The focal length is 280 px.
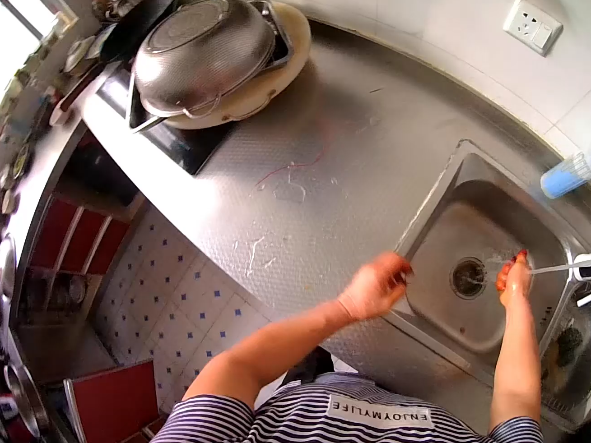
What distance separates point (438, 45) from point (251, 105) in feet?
1.358

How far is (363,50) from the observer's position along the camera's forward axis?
0.622 meters

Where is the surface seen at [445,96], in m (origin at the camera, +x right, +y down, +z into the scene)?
(0.328, -0.287, 0.512)

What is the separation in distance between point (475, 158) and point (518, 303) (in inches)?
11.87

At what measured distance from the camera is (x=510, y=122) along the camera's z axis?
1.466 feet

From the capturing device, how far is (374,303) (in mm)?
370

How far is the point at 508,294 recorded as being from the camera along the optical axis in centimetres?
39.4

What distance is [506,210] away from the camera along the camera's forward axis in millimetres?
517

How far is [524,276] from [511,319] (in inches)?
3.46

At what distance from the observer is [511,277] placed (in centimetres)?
39.9

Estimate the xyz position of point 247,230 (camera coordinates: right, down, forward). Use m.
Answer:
(-0.094, 0.018, 0.536)

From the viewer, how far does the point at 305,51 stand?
0.516 meters

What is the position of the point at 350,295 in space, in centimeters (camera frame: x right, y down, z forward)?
(7.8, 10.8, 39.0)

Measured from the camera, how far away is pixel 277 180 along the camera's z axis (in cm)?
54.7

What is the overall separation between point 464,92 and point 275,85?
41.1 centimetres

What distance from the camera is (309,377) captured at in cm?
55.9

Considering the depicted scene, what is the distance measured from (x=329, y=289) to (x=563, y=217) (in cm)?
54.9
